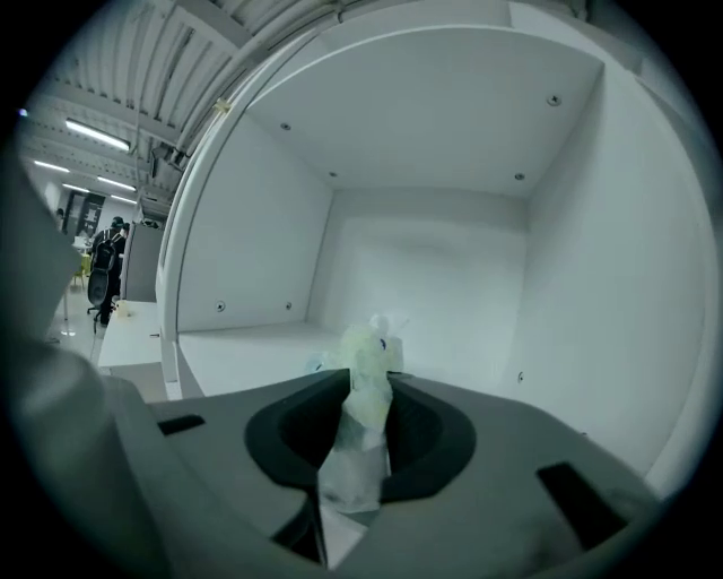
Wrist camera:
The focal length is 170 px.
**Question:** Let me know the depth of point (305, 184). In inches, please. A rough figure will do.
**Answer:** Maybe 11in.

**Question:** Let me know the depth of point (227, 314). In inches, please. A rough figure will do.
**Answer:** Maybe 8in.

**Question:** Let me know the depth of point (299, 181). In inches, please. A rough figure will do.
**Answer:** Maybe 10in.

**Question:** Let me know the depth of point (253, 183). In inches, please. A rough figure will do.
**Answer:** Maybe 8in.

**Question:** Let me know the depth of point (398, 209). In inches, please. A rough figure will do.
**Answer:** Maybe 11in.

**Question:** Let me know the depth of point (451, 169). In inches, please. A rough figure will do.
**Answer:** Maybe 8in.

